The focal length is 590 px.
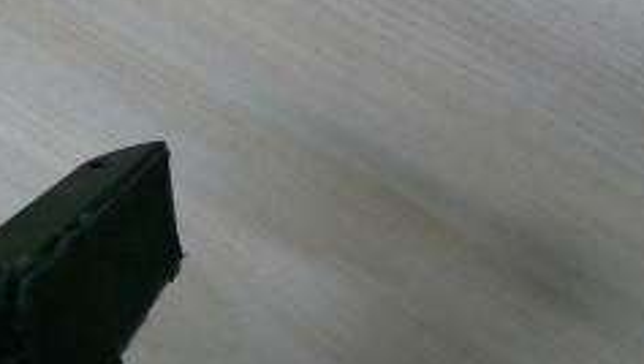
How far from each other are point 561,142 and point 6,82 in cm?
13.3

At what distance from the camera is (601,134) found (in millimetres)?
123

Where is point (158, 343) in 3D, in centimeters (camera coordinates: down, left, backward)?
(3.7, 3.7, -14.6)

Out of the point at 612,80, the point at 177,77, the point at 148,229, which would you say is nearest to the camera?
the point at 148,229

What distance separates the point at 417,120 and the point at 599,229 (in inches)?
1.83

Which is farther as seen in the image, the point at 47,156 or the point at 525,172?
the point at 47,156

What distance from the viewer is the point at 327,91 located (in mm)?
135

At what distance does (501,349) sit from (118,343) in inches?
3.28

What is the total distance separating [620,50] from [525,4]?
0.076 feet

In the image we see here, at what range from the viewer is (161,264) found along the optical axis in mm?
95

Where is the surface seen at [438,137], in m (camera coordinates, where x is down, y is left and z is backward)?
(-0.010, -0.026, -0.131)

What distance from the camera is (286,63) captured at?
0.137 m

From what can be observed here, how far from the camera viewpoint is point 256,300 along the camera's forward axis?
141 mm

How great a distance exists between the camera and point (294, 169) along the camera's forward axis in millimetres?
138

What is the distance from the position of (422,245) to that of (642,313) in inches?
1.96

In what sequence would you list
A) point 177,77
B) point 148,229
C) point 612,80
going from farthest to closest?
point 177,77, point 612,80, point 148,229

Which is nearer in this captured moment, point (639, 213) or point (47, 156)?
point (639, 213)

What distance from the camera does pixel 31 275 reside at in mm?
65

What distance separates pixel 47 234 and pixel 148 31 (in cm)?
8.6

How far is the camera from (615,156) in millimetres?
123

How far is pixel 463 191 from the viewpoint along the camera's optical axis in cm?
13.0

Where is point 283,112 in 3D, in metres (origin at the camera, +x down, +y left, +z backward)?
(-0.016, 0.008, -0.138)
